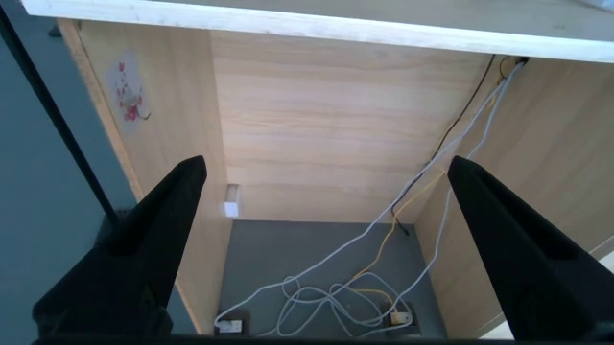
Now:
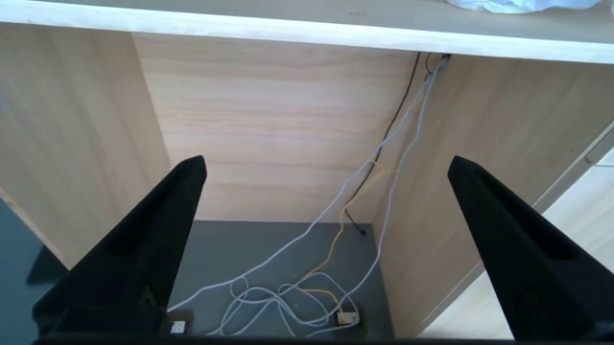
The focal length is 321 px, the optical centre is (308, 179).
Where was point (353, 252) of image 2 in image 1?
[399, 252]
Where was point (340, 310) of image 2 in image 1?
[394, 311]
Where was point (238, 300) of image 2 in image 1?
[292, 300]
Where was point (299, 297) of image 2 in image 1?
[351, 297]
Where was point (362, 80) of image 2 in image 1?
[431, 83]
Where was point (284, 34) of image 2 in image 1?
[535, 49]
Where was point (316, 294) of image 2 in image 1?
[367, 294]
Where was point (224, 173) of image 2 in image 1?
[277, 174]
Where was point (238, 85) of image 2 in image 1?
[307, 86]
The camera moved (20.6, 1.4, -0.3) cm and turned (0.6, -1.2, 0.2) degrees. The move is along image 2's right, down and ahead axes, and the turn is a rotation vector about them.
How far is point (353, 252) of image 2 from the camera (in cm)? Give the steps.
Same point in image 1: (399, 252)
Lens distortion: small
Corrected for the turn = (399, 252) rotated by (-0.6, 1.2, -0.2) degrees = (407, 256)
Parallax in x = 407 - 353 = 54 px
Pixels from centre = 407 - 308 = 99 px
Depth = (focal length * move right - pixels from centre * move ahead) / parallax = (321 * 20.6 - 99 * (-0.3)) / 54 = (6612.6 - (-29.7)) / 54 = 6642.3 / 54 = 123.0 cm
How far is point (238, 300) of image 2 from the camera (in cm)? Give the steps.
Same point in image 1: (292, 300)
Lens distortion: small
Corrected for the turn = (292, 300) rotated by (-0.6, 1.2, -0.2) degrees = (299, 304)
Parallax in x = 299 - 238 = 61 px
Pixels from centre = 299 - 308 = -9 px
Depth = (focal length * move right - pixels from centre * move ahead) / parallax = (321 * 20.6 - (-9) * (-0.3)) / 61 = (6612.6 - 2.7) / 61 = 6609.9 / 61 = 108.4 cm
